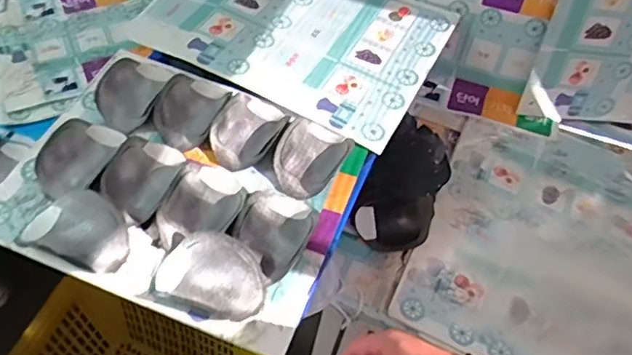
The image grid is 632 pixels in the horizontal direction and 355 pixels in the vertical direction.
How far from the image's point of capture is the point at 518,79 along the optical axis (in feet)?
3.899

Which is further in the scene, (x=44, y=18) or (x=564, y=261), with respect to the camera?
(x=44, y=18)

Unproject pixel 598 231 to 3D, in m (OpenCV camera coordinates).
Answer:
(0.553, 0.105, 1.097)

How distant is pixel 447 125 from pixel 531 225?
28.1cm

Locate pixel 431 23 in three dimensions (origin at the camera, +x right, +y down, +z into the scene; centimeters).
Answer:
(23.0, -30.7, 109.8)

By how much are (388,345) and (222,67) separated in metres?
0.576

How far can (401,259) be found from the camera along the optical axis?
0.976 metres

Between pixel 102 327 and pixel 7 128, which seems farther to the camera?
pixel 102 327

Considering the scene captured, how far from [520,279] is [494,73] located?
1.471 feet

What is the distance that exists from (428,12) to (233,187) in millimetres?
558

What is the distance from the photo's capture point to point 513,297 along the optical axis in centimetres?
97.2

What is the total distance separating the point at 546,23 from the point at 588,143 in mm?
297

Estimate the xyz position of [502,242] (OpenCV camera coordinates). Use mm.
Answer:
(341, 118, 1022)

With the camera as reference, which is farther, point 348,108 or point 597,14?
point 597,14

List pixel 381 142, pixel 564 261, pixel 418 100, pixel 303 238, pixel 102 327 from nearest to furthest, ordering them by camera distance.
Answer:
pixel 303 238
pixel 381 142
pixel 564 261
pixel 418 100
pixel 102 327

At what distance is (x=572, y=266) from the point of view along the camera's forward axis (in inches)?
40.46

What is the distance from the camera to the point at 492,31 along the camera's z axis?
1133mm

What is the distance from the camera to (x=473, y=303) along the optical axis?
37.35 inches

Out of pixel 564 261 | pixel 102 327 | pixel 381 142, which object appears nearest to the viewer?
pixel 381 142

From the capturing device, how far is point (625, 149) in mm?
1236

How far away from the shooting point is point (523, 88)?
120.0cm

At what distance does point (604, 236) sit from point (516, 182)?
0.633 ft

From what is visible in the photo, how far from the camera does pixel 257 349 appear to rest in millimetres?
701
